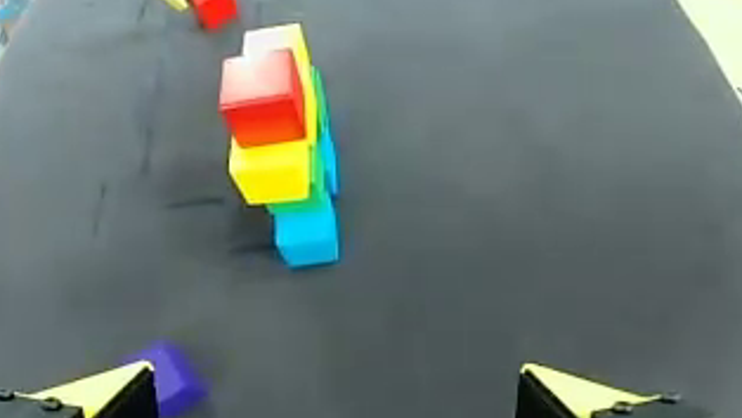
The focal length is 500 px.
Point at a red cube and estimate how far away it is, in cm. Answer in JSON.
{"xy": [261, 102], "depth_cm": 19.8}
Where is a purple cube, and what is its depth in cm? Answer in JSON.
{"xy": [178, 386], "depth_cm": 22.9}
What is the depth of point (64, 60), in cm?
41.7
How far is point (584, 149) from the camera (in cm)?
29.8
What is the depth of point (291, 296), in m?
0.277
